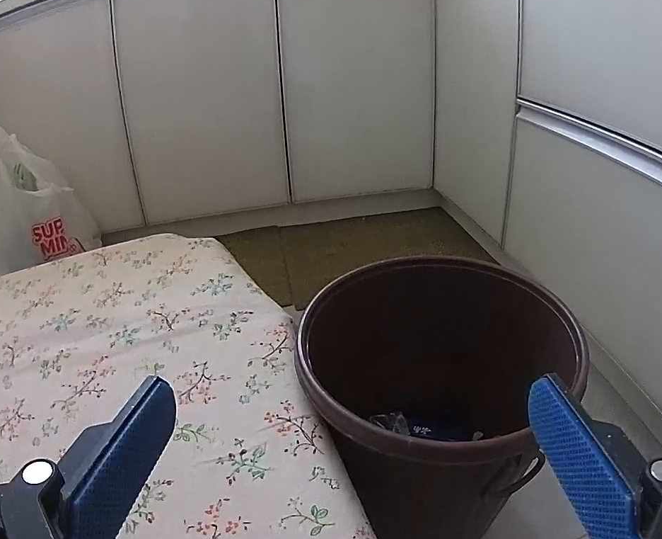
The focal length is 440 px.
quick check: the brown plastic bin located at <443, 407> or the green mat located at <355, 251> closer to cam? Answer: brown plastic bin
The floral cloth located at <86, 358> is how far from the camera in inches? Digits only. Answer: 15.7
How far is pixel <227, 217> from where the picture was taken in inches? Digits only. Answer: 45.7
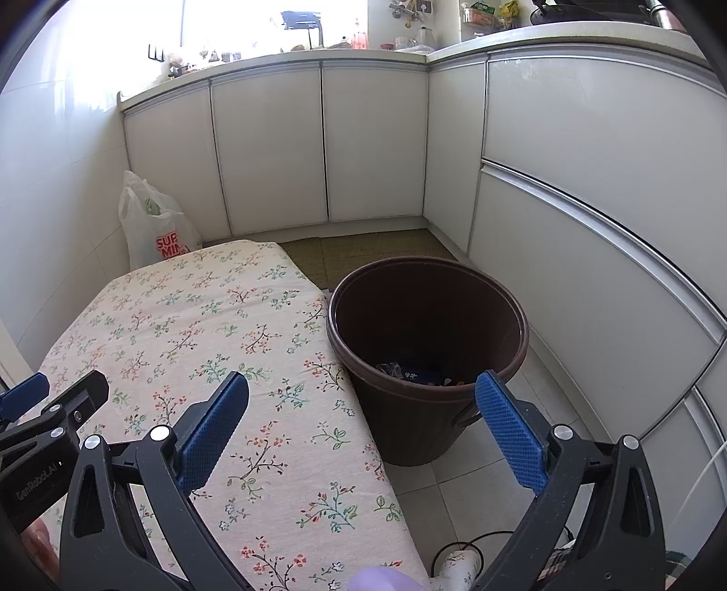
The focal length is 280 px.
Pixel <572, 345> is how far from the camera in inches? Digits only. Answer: 17.9
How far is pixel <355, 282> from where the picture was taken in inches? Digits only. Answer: 15.9
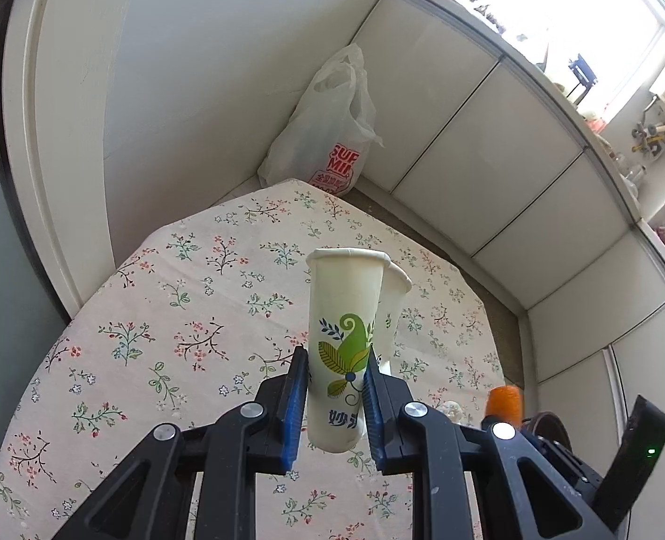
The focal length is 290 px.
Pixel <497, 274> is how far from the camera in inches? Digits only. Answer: 41.2
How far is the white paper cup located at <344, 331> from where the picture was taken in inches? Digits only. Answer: 3.8
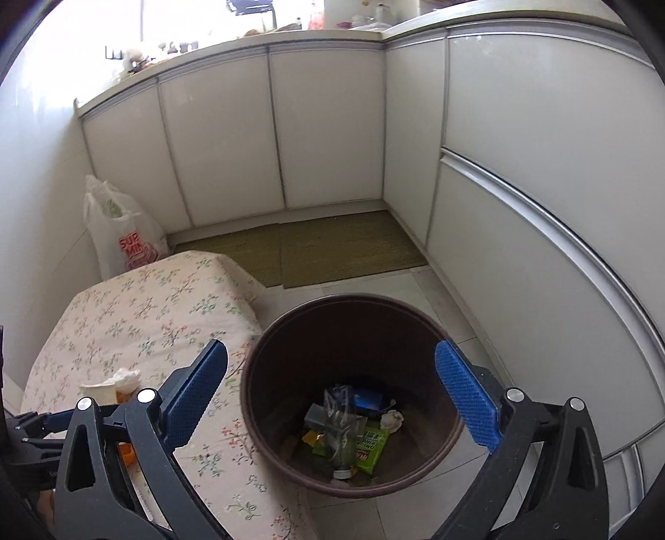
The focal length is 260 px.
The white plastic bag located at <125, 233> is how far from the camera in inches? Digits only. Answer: 27.1
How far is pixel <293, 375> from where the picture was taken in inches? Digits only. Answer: 15.2
